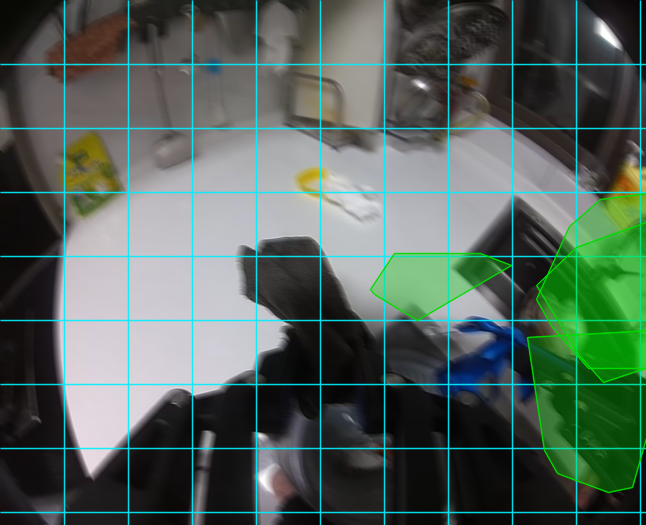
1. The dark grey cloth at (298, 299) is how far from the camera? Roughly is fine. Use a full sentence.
The camera depth at the dark grey cloth at (298, 299) is 4in.
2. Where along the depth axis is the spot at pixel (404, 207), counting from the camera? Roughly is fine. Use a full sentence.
The range from the camera to the spot at pixel (404, 207) is 16in.
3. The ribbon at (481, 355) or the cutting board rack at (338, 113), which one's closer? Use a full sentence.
In the comparison between the cutting board rack at (338, 113) and the ribbon at (481, 355), the closer to the camera is the ribbon.
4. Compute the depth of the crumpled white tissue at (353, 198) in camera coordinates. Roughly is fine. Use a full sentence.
The distance from the camera to the crumpled white tissue at (353, 198) is 15in.
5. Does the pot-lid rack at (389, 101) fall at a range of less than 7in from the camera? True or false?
false
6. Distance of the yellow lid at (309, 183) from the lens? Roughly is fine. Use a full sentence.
Along the camera's viewing axis, the yellow lid at (309, 183) is 17in out.
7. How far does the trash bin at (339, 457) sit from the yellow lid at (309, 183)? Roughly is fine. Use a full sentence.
A string stretched from the yellow lid at (309, 183) to the trash bin at (339, 457) would measure 21in.
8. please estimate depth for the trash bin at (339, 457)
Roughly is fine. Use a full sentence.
The z-distance from the camera to the trash bin at (339, 457) is 15in.
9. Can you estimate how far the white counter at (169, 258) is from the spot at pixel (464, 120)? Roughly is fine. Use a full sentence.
The distance from the spot at pixel (464, 120) to the white counter at (169, 258) is 33in.
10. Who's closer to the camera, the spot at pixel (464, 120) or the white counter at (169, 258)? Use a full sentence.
Comparing the spot at pixel (464, 120) with the white counter at (169, 258), the nearer to the camera is the white counter at (169, 258).
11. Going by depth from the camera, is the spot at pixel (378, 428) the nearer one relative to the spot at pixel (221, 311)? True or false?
true
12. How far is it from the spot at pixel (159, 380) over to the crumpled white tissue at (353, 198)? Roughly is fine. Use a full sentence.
The distance from the spot at pixel (159, 380) to the crumpled white tissue at (353, 198) is 15in.
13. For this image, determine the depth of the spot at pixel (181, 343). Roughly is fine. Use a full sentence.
From where the picture was taken, the spot at pixel (181, 343) is about 9in away.
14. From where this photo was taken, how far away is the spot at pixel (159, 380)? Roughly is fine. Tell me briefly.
The depth of the spot at pixel (159, 380) is 8in.
